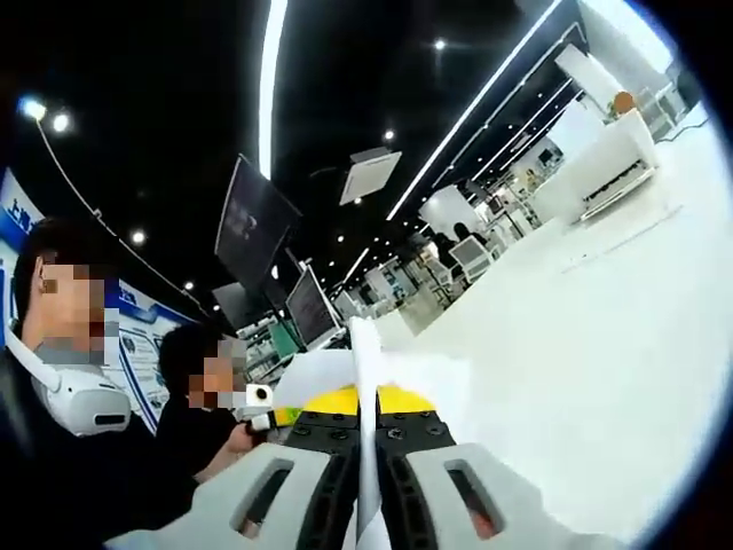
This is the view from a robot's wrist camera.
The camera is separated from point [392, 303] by 5.32 m.
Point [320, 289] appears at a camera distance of 0.79 m.
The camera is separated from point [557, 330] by 0.22 m.
